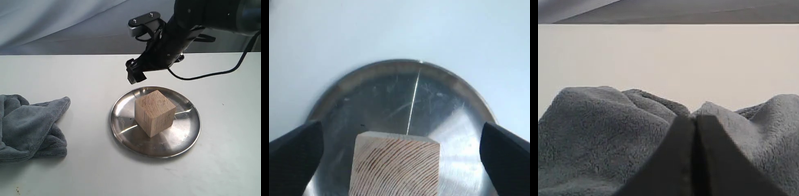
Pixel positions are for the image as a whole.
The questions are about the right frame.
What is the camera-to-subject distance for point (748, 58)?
0.528 m

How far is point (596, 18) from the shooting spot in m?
0.831

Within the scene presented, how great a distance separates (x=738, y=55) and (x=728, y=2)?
351 millimetres

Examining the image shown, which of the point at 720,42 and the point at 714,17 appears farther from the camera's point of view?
the point at 714,17

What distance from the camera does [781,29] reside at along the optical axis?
0.583m

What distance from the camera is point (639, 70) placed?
51.6cm

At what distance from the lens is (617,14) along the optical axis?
83.5cm

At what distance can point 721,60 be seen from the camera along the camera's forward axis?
1.736 ft

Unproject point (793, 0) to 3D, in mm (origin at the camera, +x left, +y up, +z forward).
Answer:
(-284, 220, 875)

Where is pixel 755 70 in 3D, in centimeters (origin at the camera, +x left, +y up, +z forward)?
(-11.2, 3.5, 50.7)

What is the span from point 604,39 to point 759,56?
22.2 centimetres

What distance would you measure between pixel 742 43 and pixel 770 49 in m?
0.040

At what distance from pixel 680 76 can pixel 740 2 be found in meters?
0.426

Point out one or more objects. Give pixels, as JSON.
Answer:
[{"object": "towel", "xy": [596, 146]}]

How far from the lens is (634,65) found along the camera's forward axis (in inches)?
20.62

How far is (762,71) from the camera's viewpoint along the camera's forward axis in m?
0.505

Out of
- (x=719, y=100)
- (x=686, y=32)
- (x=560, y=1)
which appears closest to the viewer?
(x=719, y=100)

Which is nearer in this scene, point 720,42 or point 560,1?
point 720,42
